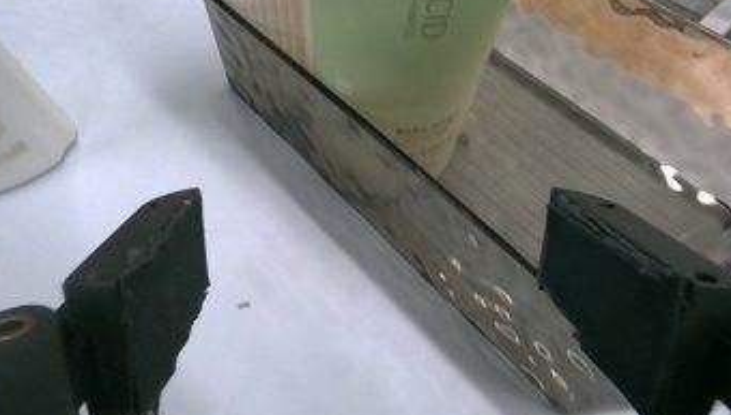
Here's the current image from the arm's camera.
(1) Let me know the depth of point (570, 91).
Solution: About 28.7 cm.
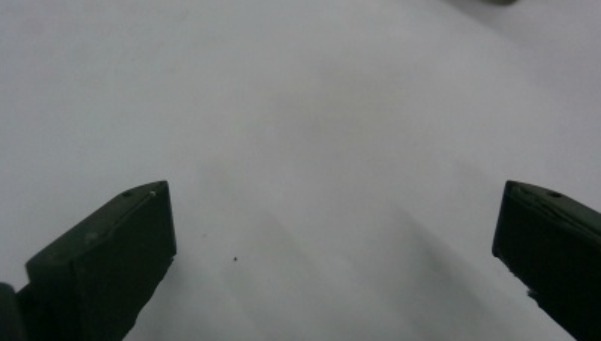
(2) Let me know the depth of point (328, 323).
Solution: About 10.5 cm.
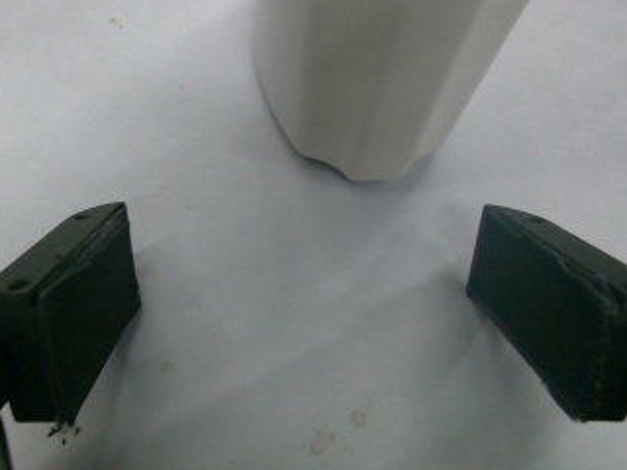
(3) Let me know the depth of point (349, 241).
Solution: About 11.0 cm.
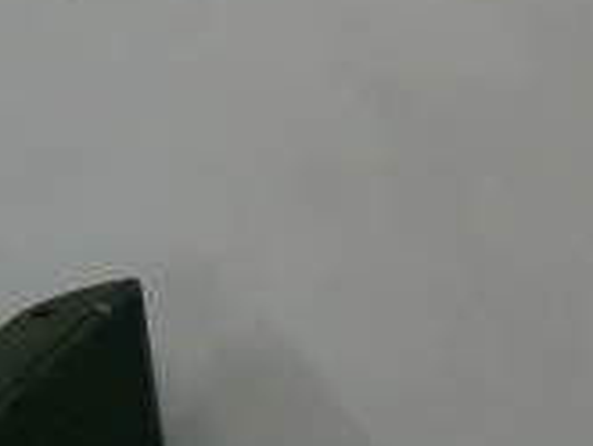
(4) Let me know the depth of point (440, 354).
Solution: About 9.8 cm.
